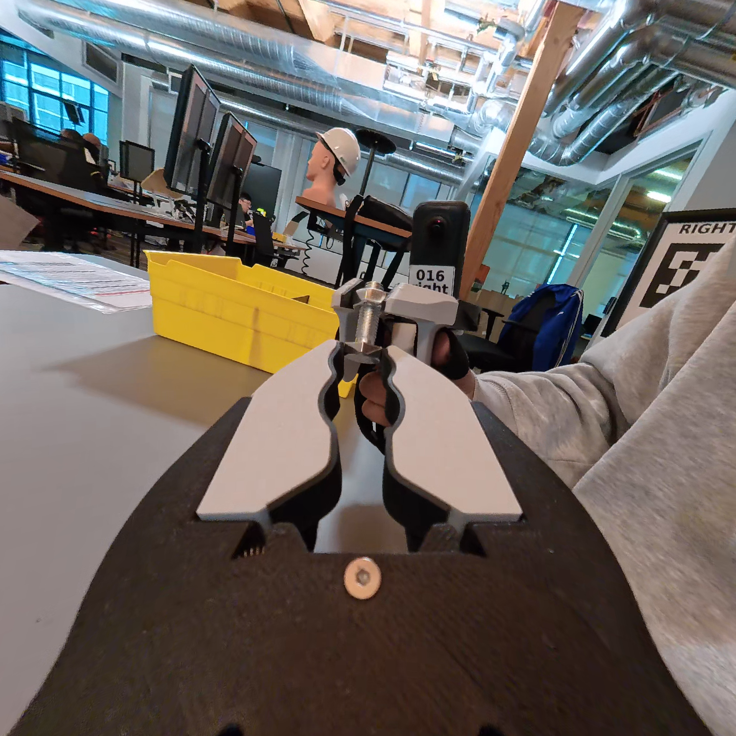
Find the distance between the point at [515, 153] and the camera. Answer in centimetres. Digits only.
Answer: 243.7
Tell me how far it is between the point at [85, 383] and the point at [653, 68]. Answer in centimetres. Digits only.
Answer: 368.2
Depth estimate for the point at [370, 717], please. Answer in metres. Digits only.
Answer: 0.038
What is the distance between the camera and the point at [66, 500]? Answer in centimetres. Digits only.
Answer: 17.3
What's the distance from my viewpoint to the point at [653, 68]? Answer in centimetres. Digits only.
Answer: 220.2
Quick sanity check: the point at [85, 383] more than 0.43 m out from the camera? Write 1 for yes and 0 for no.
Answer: 0
